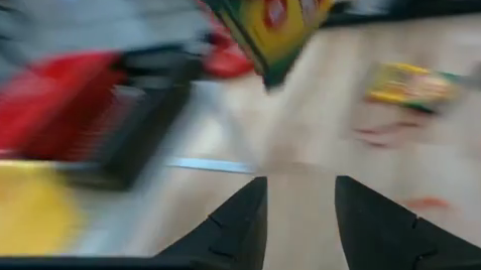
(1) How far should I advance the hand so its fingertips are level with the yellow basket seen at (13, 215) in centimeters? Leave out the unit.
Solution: 7.7
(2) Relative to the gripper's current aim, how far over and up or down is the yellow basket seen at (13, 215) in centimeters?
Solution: 17.5 to the left / 6.5 down
